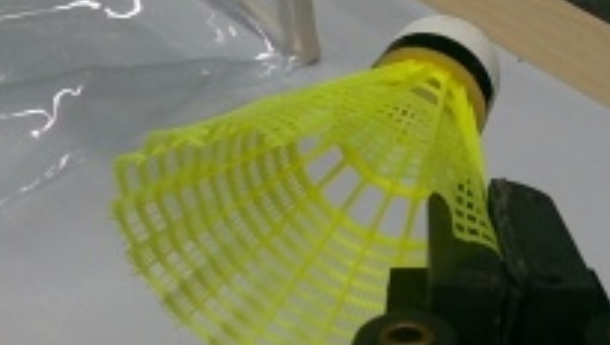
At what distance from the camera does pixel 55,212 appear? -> ~30.9 centimetres.
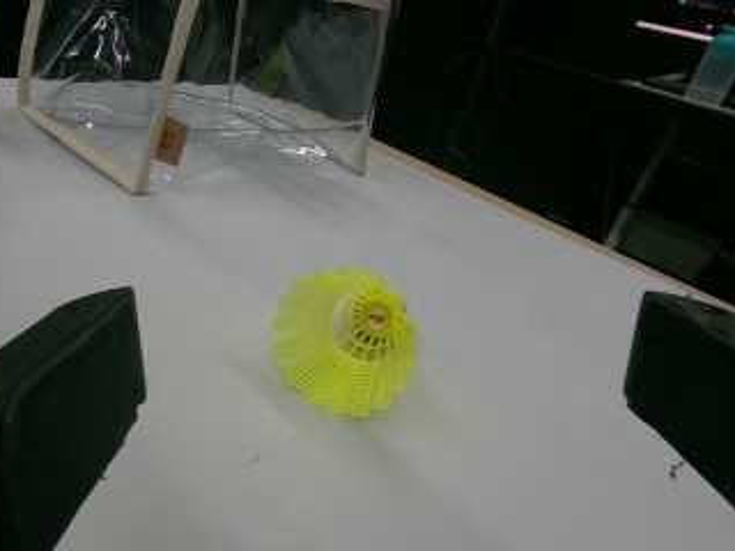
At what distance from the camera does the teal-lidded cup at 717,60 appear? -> ~101.9 centimetres.
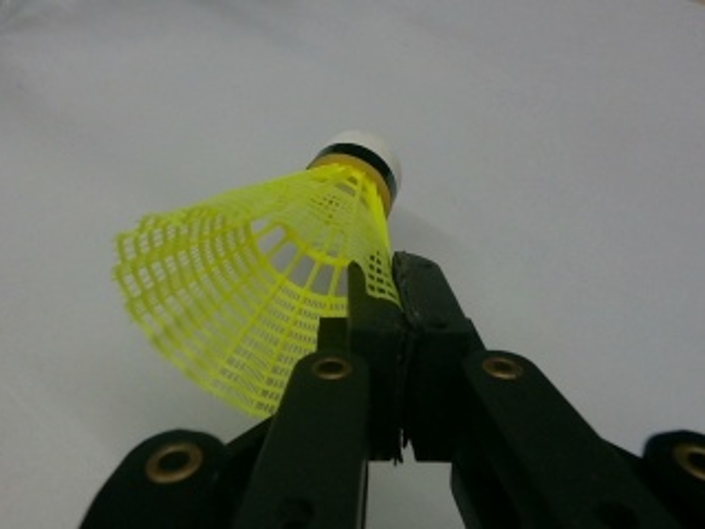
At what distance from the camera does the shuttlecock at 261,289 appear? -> ~15.2 centimetres.
